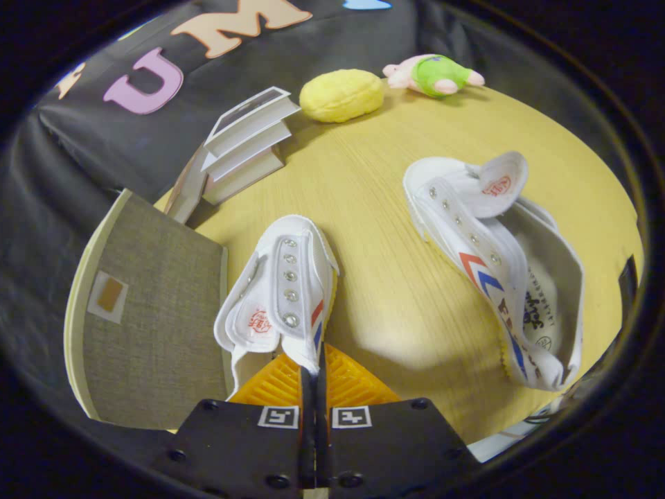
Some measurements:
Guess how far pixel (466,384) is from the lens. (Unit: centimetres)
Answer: 12.3
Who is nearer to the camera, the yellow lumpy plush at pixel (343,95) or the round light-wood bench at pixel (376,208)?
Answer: round light-wood bench
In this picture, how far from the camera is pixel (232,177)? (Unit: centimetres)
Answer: 34.7
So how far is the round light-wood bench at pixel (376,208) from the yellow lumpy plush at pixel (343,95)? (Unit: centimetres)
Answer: 25.0
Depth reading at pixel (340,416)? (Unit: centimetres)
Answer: 5.9
